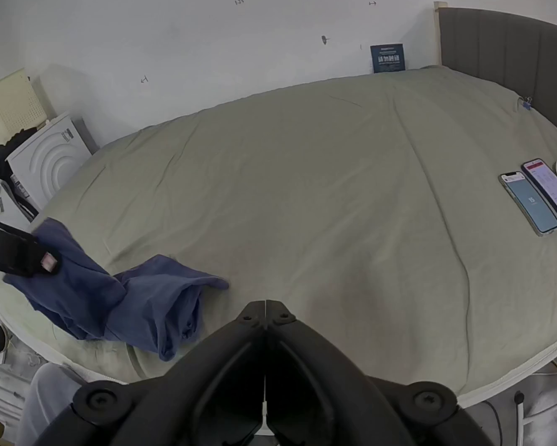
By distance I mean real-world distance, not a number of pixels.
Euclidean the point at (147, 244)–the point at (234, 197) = 19.1 cm
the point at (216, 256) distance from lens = 35.4 cm
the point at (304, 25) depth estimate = 82.6 cm
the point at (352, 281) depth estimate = 27.9 cm
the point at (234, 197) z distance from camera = 44.2 cm
